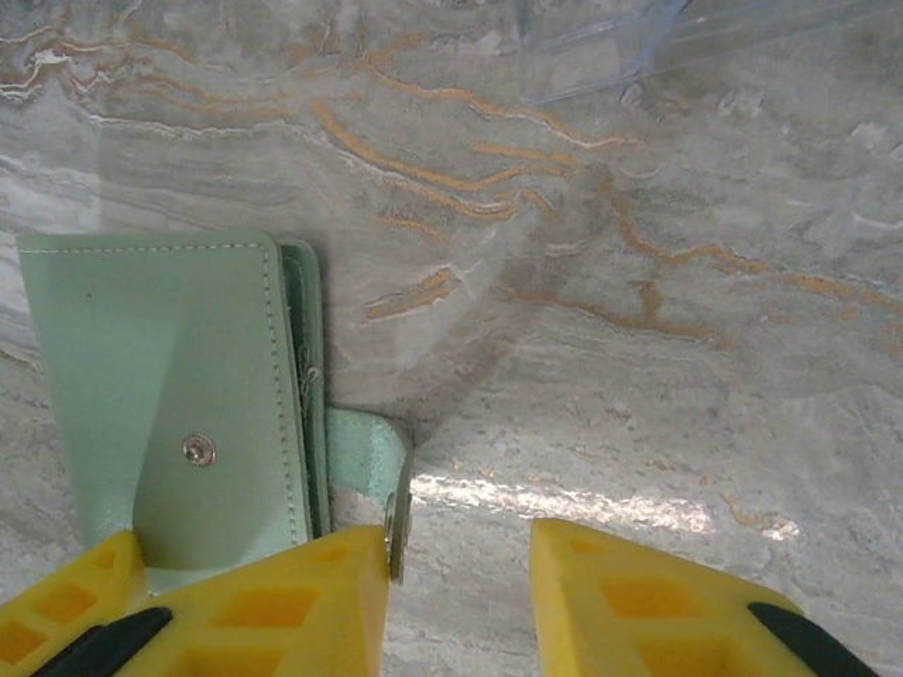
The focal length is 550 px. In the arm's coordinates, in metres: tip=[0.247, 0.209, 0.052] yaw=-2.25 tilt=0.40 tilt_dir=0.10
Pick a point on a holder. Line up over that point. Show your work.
Holder: pixel (155, 381)
Where the gripper would land: (505, 463)
Gap right in the image ≈ -0.081 m
Gap up in the image ≈ 0.021 m
Image right, in the arm's axes = (cos(yaw), sin(yaw)) = (cos(-2.25), sin(-2.25)) = (-0.628, -0.778)
Image up, in the arm's axes = (-sin(yaw), cos(yaw)) = (0.778, -0.628)
Move = gap right × image right + gap up × image up = -0.081 × (-0.628, -0.778) + 0.021 × (0.778, -0.628) = (0.067, 0.050) m
Goal = tip + move = (0.247, 0.209) + (0.067, 0.050) = (0.314, 0.259) m
Length of the move = √(0.067² + 0.050²) = 0.084 m
Lined up before moving (within 0.02 m)? 0.084 ≥ 0.02, so no
